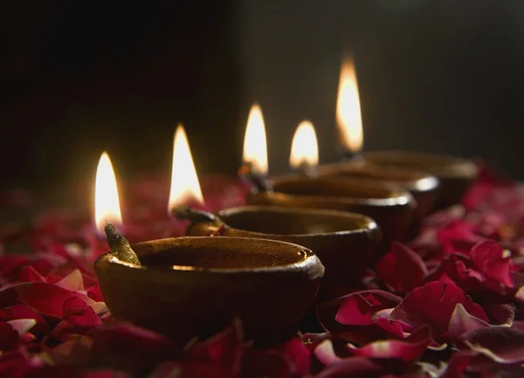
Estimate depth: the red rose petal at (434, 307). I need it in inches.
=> 13.1 inches
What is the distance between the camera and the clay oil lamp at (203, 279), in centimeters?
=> 29.5 centimeters
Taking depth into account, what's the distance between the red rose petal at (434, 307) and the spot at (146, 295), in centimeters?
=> 9.2 centimeters
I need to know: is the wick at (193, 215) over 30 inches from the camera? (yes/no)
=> no
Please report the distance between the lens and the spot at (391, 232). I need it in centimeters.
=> 41.2 centimeters
